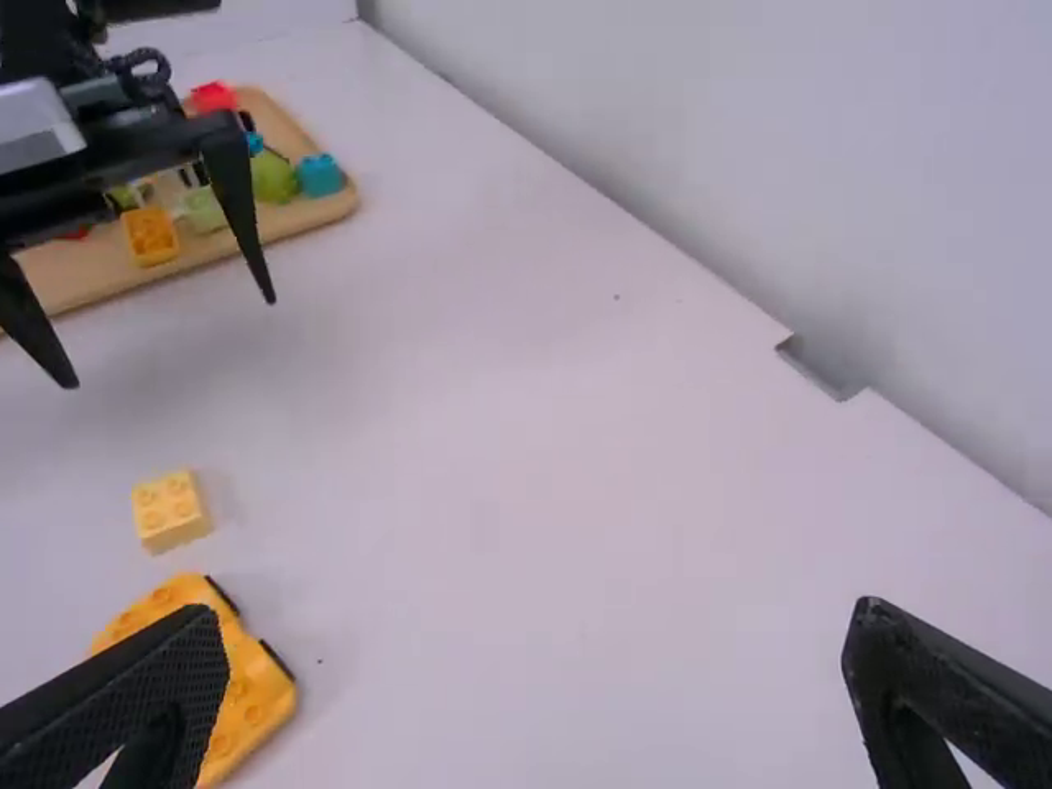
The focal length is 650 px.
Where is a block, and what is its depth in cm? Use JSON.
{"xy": [170, 512], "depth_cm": 34.5}
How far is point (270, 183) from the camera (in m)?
0.546
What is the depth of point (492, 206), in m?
0.582
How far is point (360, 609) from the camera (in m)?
0.337
